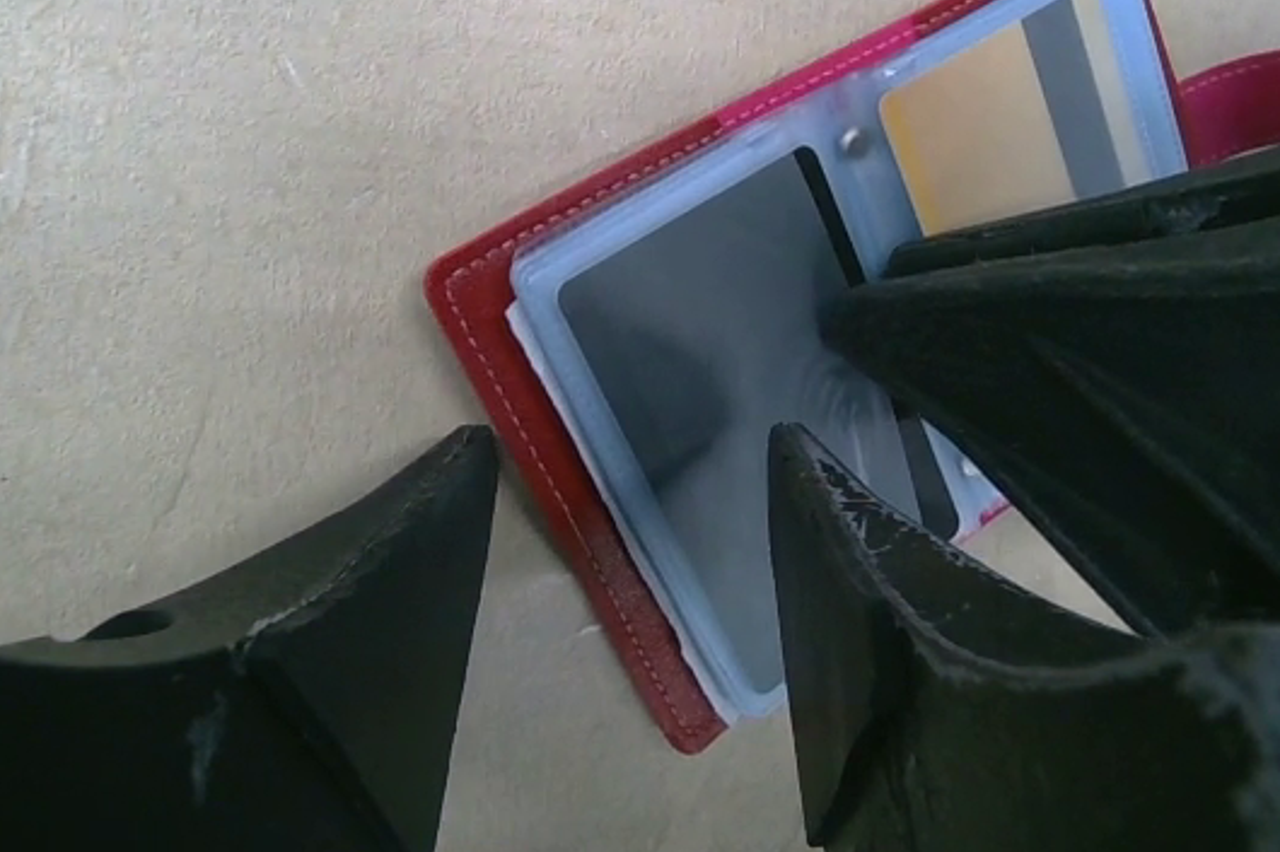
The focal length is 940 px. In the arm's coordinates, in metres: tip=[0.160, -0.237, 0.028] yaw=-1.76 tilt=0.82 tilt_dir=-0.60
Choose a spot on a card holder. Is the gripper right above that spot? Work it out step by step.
Card holder: pixel (827, 112)
Going straight down, the gripper lands at: (612, 434)
Error right in the picture ≈ 0.039 m
Error up in the picture ≈ 0.053 m
Picture right, in the arm's axes = (cos(yaw), sin(yaw)) = (cos(-1.76), sin(-1.76)) = (-0.188, -0.982)
Picture up, in the arm's axes = (-sin(yaw), cos(yaw)) = (0.982, -0.188)
Move = error right · picture right + error up · picture up = 0.039 · (-0.188, -0.982) + 0.053 · (0.982, -0.188) = (0.045, -0.048) m
Target = tip + move = (0.160, -0.237) + (0.045, -0.048) = (0.205, -0.285) m
Distance to move = √(0.045² + (-0.048)²) = 0.066 m
Lined up (within 0.02 m)? 0.066 ≥ 0.02, so no
